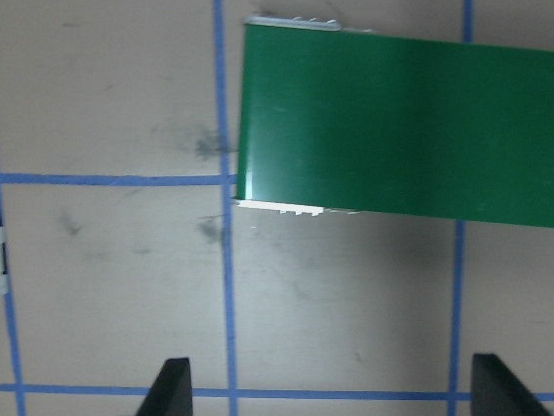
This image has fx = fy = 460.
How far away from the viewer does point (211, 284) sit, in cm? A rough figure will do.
49
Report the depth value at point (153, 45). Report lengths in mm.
459
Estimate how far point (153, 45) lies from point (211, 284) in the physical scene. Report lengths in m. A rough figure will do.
0.25
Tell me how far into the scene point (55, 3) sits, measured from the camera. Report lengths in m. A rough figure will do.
0.46
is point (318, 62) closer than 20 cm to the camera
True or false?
False
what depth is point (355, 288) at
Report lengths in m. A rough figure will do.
0.49
